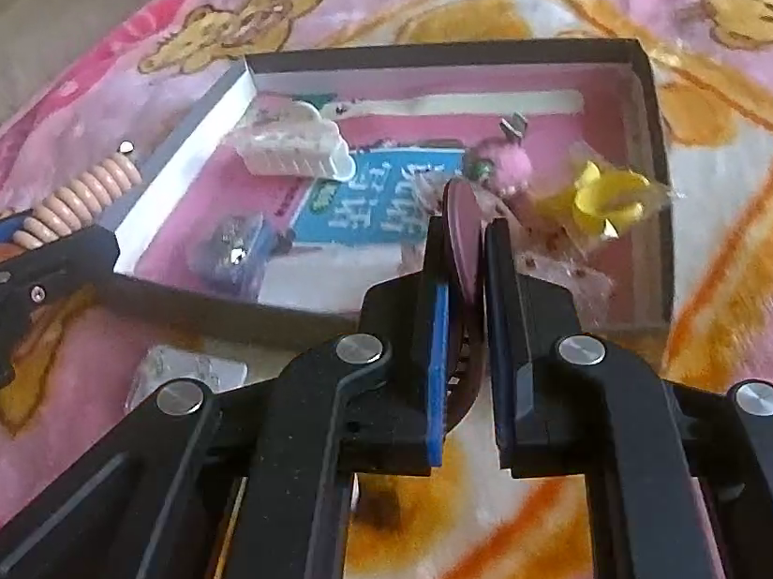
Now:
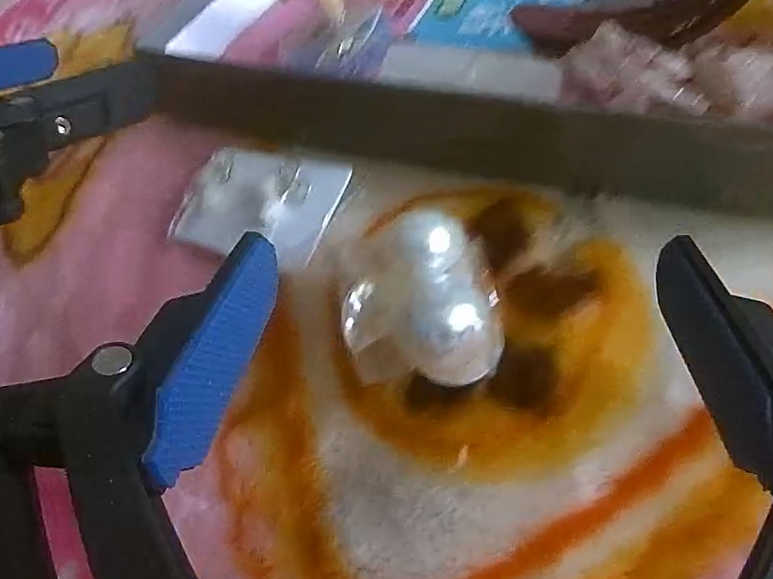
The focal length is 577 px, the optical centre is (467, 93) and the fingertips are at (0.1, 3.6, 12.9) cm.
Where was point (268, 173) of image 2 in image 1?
[189, 369]
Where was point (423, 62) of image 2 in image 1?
[297, 268]
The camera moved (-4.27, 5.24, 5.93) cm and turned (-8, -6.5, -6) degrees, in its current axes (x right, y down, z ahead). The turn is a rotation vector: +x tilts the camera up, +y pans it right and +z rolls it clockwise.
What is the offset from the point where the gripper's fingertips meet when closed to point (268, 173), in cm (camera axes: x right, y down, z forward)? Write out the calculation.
In image 1: (189, 369)
Lens distortion: too large to triangulate
Depth by eye ≈ 18.4 cm
Right of the camera ≈ -6.7 cm
Down from the camera ≈ 2.7 cm
From the fingertips = (right, down, depth) − fingertips = (-6.7, 2.7, 18.4) − (0.1, 3.6, 12.9) = (-6.8, -0.9, 5.5) cm
Between the fingers? no
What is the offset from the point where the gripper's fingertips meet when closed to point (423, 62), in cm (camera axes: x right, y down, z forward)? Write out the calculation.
In image 1: (297, 268)
Lens distortion: too large to triangulate
Depth by eye ≈ 21.6 cm
Right of the camera = (x − centre x) × depth ÷ focal length = (423 − 467) × 21.6 ÷ 577 = -1.6 cm
Down from the camera = (y − centre y) × depth ÷ focal length = (62 − 93) × 21.6 ÷ 577 = -1.2 cm
From the fingertips = (right, down, depth) − fingertips = (-1.6, -1.2, 21.6) − (0.1, 3.6, 12.9) = (-1.7, -4.8, 8.7) cm
Between the fingers? no
